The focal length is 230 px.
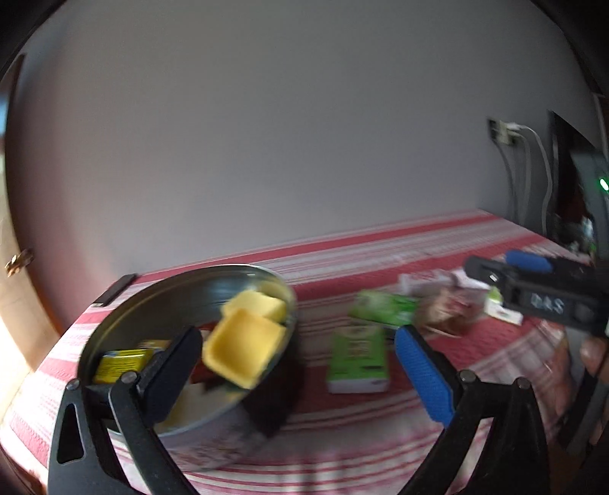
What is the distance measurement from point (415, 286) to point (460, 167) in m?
0.448

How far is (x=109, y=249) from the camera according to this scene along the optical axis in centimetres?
49.3

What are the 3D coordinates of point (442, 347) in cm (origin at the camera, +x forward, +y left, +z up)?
(17.7, -13.6, -8.2)

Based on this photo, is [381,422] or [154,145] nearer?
[381,422]

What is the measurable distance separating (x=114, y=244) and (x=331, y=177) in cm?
58.7

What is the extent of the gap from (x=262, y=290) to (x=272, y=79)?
0.421 metres

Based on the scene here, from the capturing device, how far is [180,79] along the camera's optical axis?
349 millimetres

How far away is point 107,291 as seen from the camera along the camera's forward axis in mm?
429

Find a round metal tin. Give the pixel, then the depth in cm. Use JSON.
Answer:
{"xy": [114, 331], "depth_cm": 21.4}

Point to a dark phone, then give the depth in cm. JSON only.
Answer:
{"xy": [114, 291], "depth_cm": 42.2}

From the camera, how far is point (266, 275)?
253mm

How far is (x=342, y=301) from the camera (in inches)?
11.12

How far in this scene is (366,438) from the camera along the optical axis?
122 mm

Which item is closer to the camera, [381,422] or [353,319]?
[381,422]

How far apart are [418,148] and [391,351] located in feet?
1.532

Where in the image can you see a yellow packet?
(121, 359)

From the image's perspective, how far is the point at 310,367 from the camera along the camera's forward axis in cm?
19.8

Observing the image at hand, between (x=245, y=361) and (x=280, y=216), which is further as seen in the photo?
(x=280, y=216)

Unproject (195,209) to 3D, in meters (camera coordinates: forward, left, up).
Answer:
(0.476, 0.230, 0.112)

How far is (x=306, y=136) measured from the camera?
428mm
